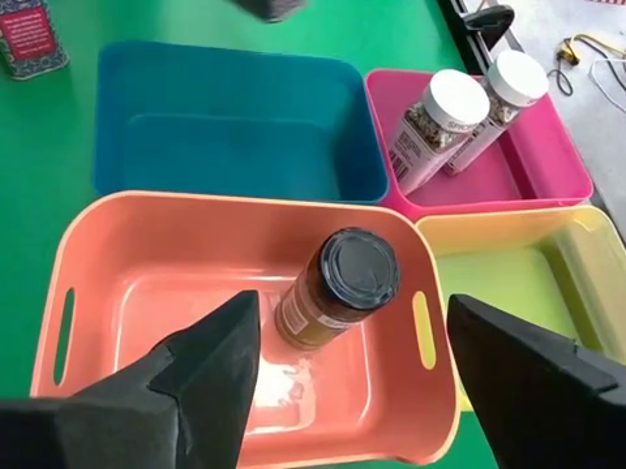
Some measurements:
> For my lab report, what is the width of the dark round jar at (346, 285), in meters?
Approximately 0.041 m
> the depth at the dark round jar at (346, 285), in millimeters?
Approximately 208 mm
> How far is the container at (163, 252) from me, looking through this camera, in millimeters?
Approximately 277 mm
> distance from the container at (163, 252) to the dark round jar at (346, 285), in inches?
Approximately 5.3 in
